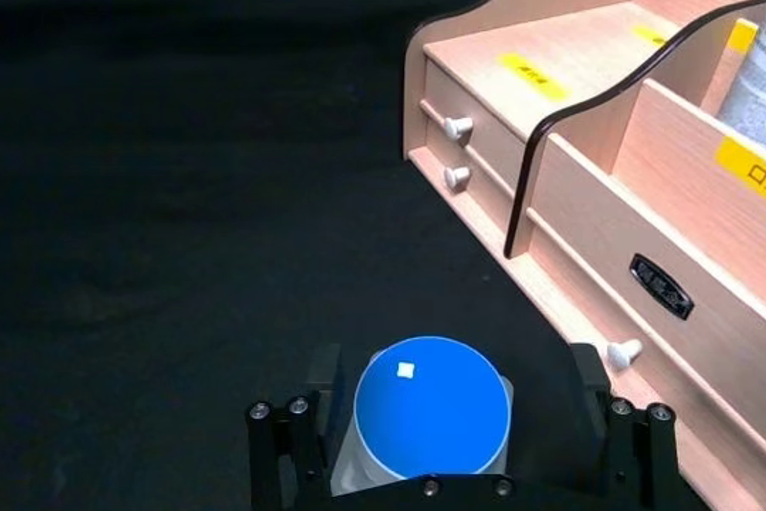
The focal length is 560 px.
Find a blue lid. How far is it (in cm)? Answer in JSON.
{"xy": [430, 400], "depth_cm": 19.1}
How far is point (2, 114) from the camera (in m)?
0.390
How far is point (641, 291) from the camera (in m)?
0.230
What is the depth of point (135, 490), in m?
0.216
